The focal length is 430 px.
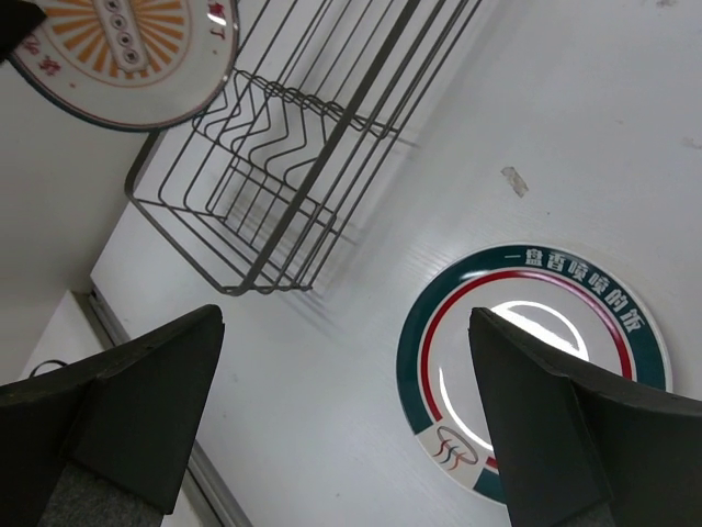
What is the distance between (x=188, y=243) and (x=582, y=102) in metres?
0.47

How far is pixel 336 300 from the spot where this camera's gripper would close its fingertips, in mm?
266

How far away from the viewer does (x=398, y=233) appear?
0.40 metres

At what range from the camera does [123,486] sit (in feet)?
0.29

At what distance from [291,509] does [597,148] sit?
1.287 feet

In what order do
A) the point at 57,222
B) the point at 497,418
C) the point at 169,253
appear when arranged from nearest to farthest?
1. the point at 497,418
2. the point at 169,253
3. the point at 57,222

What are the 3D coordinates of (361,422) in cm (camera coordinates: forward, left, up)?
(36.5, -0.1, -13.7)

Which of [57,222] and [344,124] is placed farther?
[57,222]

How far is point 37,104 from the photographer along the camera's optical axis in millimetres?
568

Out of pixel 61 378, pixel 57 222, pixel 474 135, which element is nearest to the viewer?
pixel 61 378

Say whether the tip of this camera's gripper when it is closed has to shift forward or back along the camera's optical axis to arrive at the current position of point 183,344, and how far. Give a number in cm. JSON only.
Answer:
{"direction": "back", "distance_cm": 3.2}

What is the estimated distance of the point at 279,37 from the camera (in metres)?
0.58

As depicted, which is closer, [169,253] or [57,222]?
[169,253]

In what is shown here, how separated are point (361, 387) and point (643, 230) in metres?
0.25

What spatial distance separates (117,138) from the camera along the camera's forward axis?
64.9 cm

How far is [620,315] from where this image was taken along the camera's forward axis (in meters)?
0.27

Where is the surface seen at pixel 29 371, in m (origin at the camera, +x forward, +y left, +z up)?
(0.709, 0.553, -0.185)

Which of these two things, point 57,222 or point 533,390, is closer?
point 533,390

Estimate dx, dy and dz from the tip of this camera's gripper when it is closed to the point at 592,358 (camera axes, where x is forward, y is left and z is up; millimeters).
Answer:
(136, -161, -46)

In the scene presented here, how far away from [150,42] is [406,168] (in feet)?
0.86

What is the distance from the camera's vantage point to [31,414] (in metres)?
0.06

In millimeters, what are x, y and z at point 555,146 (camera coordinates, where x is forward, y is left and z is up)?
(338, -154, 90)

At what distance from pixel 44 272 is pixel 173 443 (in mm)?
713

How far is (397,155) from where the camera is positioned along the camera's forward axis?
42.0 centimetres

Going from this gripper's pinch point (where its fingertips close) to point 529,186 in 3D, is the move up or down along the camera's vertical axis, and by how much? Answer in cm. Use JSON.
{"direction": "up", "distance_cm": 7.8}

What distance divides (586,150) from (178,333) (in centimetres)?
32.1

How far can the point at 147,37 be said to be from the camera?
0.39 m
